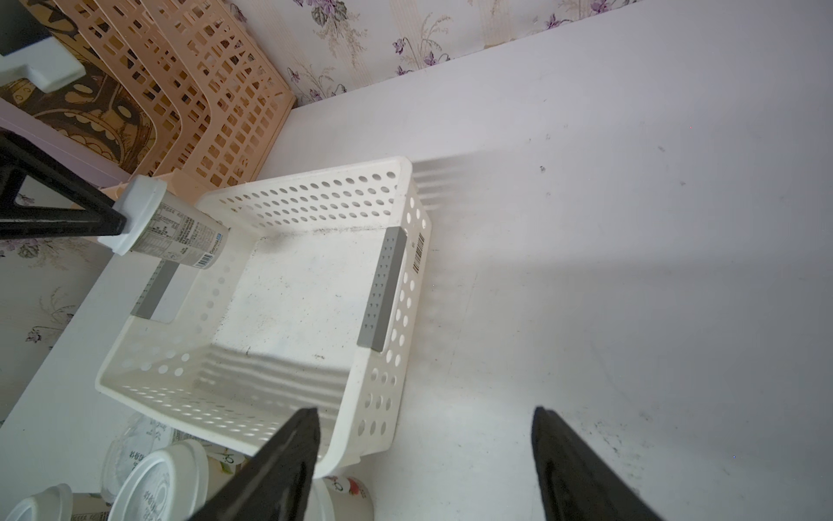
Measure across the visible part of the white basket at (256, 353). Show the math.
True size ≈ 22.3 cm
Edge pixels: (231, 448), (324, 169)
Apparent size = √((324 − 231)² + (448 − 169)²) = 294 px
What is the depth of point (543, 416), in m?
0.088
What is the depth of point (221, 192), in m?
0.361
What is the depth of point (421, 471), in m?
0.210
